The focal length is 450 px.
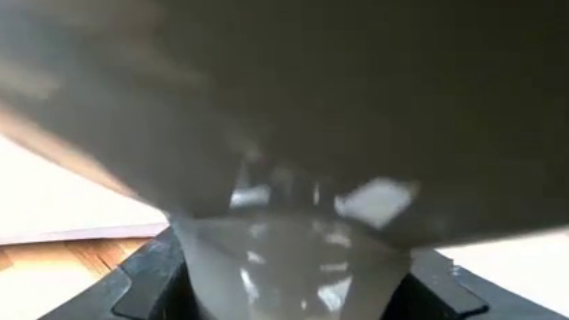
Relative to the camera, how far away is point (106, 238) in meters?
0.21

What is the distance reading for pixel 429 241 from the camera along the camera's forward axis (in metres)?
0.06

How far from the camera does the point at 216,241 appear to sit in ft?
0.20

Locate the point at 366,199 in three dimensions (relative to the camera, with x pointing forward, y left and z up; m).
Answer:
(0.056, -0.010, -0.005)

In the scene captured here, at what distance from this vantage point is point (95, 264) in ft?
0.65

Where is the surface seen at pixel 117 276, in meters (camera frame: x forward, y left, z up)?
(0.069, 0.027, -0.019)

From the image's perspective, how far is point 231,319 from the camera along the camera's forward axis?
6.8cm

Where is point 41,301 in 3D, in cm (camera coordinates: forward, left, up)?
(17.7, 10.3, -6.0)

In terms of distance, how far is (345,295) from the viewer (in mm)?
65

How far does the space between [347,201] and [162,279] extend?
32mm

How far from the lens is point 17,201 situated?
224 mm

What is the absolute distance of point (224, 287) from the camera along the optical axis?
66 mm

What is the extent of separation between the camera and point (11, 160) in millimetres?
256

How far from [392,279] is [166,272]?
0.04m
